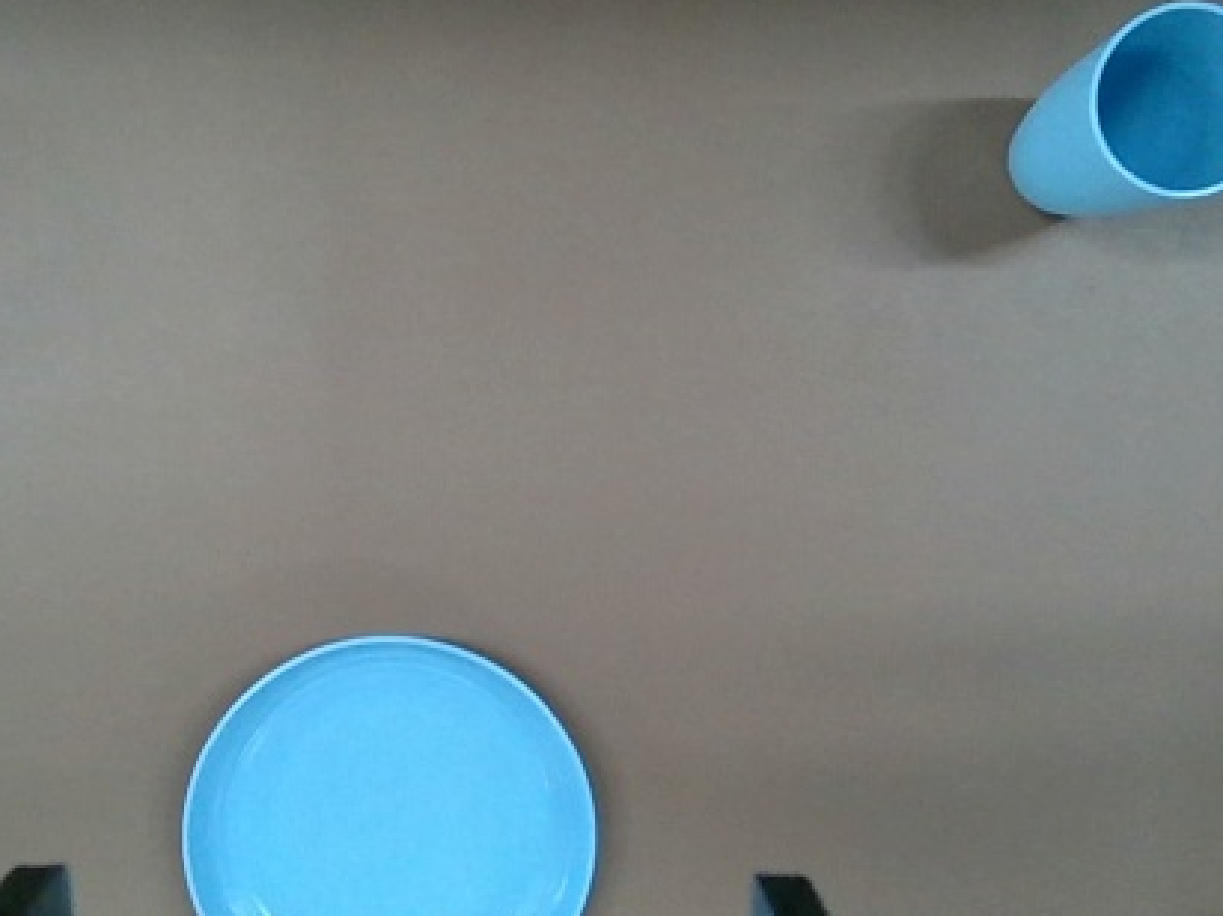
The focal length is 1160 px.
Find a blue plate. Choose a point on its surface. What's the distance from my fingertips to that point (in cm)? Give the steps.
Where the fingertips would meet: at (422, 902), depth ~ 16.4 cm
Blue plate: at (388, 834), depth ~ 57.0 cm
Ahead = object depth - fingertip depth = 57.0 - 16.4 = 40.6 cm
Right of the fingertips ~ -4.4 cm
Down from the fingertips ~ 11.4 cm
Total distance = sqrt(ahead**2 + right**2 + down**2) = sqrt(40.6**2 + (-4.4)**2 + 11.4**2) = 42.4 cm
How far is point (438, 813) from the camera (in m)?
0.570
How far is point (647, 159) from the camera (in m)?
0.557
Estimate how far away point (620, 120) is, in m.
0.556
